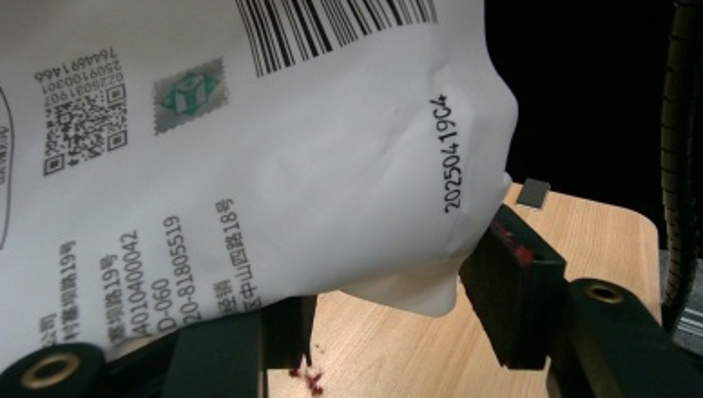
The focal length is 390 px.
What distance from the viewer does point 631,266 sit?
269 millimetres

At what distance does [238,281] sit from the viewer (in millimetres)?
63

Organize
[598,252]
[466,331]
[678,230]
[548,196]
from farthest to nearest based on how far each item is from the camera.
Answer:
1. [548,196]
2. [598,252]
3. [466,331]
4. [678,230]

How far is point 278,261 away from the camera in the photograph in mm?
63

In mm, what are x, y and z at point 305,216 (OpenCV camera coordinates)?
(-7, 3, 63)

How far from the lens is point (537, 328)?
0.07 metres

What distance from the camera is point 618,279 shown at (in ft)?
0.85

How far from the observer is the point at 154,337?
6.3cm

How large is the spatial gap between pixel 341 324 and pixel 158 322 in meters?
0.19

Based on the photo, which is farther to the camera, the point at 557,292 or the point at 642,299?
the point at 642,299

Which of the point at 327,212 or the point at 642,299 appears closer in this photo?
the point at 327,212

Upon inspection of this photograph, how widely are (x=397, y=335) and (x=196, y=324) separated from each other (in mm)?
185

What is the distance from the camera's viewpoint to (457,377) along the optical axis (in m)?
0.21

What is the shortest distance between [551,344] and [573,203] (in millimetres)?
305

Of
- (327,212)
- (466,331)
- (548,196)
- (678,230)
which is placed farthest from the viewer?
(548,196)

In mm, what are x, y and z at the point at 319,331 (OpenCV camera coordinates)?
(-19, 80, 235)

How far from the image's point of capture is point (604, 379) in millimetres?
53

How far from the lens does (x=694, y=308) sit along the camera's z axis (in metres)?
1.01

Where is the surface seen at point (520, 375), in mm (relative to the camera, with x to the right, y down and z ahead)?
(89, 93, 205)

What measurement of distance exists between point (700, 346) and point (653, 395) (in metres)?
1.23

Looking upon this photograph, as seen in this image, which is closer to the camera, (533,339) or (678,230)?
(533,339)

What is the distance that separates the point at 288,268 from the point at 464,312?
0.668ft
